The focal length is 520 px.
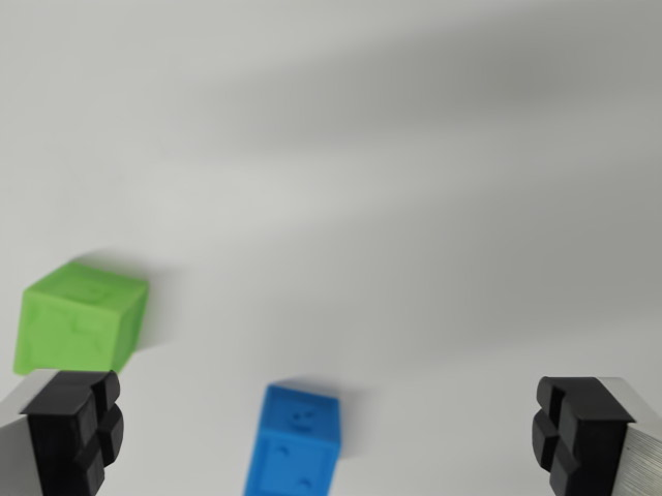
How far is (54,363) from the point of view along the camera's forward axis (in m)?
0.307

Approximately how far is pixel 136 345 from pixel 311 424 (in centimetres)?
13.1

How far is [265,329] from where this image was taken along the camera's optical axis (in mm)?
359

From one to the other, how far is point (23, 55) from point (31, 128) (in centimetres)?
4.2

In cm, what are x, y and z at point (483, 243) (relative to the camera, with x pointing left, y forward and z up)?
(-9.5, 34.5, 0.4)

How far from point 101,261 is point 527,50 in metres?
0.297

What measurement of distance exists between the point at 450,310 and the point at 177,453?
222mm

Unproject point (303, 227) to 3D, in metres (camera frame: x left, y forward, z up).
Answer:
(0.023, 0.340, 0.014)

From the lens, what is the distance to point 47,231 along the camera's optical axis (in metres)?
0.338

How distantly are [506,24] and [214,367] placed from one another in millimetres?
288

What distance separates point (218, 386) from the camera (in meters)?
0.370

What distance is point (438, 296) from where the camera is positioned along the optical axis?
13.94 inches

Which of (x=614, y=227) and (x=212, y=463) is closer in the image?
(x=614, y=227)

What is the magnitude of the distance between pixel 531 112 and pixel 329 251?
15.2 centimetres

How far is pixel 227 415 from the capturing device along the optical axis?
376mm

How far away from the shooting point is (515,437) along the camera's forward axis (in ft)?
1.261

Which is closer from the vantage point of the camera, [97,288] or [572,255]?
[97,288]

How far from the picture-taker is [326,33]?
1.014 ft

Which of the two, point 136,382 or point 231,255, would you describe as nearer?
point 231,255

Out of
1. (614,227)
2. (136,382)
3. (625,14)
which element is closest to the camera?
(625,14)

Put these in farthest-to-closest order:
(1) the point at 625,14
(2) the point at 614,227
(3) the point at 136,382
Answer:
(3) the point at 136,382
(2) the point at 614,227
(1) the point at 625,14

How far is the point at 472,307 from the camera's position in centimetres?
35.7

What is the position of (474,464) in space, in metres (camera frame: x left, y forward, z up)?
(-0.100, 0.390, -0.159)
